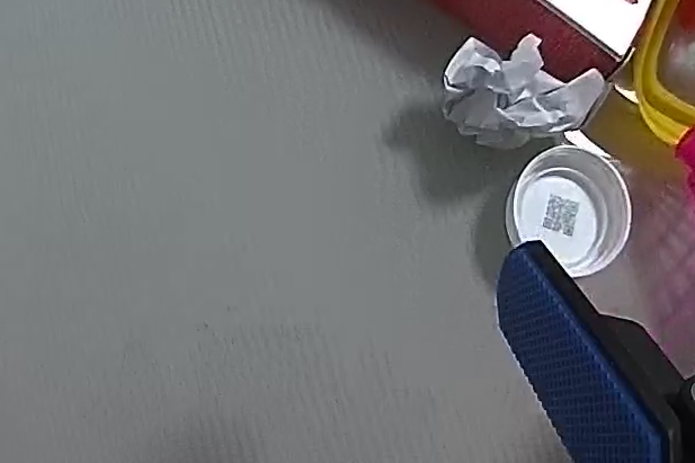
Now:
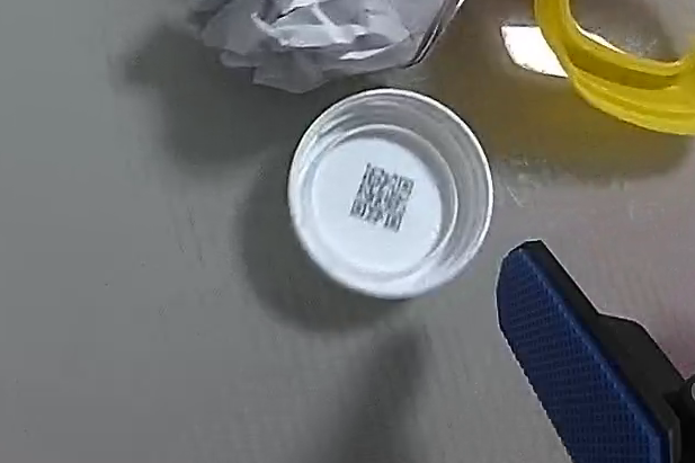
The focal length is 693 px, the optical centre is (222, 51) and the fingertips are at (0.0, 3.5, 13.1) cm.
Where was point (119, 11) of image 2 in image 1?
[376, 97]
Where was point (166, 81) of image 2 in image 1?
[415, 145]
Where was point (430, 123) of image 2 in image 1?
[589, 165]
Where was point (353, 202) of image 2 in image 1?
[544, 219]
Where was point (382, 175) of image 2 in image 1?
[560, 200]
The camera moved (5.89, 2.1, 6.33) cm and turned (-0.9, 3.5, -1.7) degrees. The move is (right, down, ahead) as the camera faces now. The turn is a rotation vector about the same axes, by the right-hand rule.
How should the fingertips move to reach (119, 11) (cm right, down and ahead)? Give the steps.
Match in image 1: (376, 97)
Lens distortion: small
Without the rotation = (376, 97) rotated by (0.9, -3.5, 1.7) degrees = (331, 89)
Parallax in x = 331 − 119 = 212 px
Pixels from centre = 331 − 222 = 109 px
Depth = (focal length × move right − pixels from centre × move ahead) / parallax = (693 × 5.89 − 109 × 6.33) / 212 = (4081.77 − 689.97) / 212 = 3391.8 / 212 = 16.0 cm
Right of the camera = (x − centre x) × depth / focal length = (119 − 222) × 16.0 / 693 = -2.4 cm
Down from the camera = (y − centre y) × depth / focal length = (11 − 51) × 16.0 / 693 = -0.9 cm
From the fingertips = (right, down, depth) − fingertips = (-2.4, -0.9, 16.0) − (0.0, 3.5, 13.1) = (-2.4, -4.4, 2.9) cm
Would closing now pinch that exact spot? no
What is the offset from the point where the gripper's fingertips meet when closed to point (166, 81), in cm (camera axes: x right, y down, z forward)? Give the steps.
Match in image 1: (415, 145)
Lens distortion: small
Without the rotation = (415, 145) rotated by (0.9, -3.5, 1.7) degrees = (367, 138)
Parallax in x = 367 − 166 = 201 px
Pixels from centre = 367 − 222 = 145 px
Depth = (focal length × move right − pixels from centre × move ahead) / parallax = (693 × 5.89 − 145 × 6.33) / 201 = (4081.77 − 917.85) / 201 = 3163.92 / 201 = 15.7 cm
Right of the camera = (x − centre x) × depth / focal length = (166 − 222) × 15.7 / 693 = -1.3 cm
Down from the camera = (y − centre y) × depth / focal length = (81 − 51) × 15.7 / 693 = 0.7 cm
From the fingertips = (right, down, depth) − fingertips = (-1.3, 0.7, 15.7) − (0.0, 3.5, 13.1) = (-1.3, -2.8, 2.6) cm
Would closing now pinch that exact spot? no
